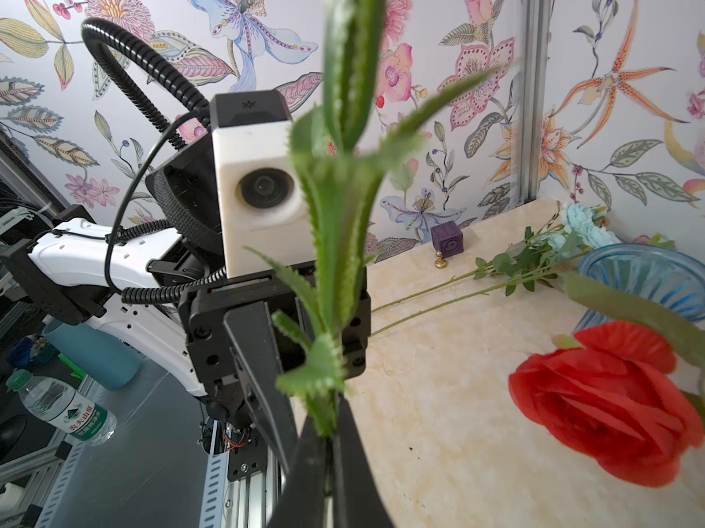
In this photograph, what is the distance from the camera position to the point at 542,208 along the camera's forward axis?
0.75 metres

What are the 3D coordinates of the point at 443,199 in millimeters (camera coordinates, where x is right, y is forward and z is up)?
(237, 807, 164)

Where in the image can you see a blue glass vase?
(647,283)

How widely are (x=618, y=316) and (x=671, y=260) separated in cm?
22.6

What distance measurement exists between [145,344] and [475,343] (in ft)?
1.76

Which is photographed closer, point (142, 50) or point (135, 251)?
point (142, 50)

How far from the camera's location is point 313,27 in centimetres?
52.5

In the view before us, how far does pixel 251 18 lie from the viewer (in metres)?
0.49

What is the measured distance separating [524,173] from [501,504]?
0.68 m

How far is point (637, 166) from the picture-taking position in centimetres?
54.3

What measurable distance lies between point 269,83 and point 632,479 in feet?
2.15

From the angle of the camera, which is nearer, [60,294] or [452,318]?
[60,294]

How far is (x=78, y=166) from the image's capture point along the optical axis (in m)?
0.55

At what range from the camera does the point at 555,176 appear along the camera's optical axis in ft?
2.38

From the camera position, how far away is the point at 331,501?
0.07m

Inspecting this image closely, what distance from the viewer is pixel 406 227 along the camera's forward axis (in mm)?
829

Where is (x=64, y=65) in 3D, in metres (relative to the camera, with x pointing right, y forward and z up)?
(-0.499, 0.458, 0.320)

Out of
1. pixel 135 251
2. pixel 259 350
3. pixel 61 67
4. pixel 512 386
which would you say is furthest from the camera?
pixel 61 67
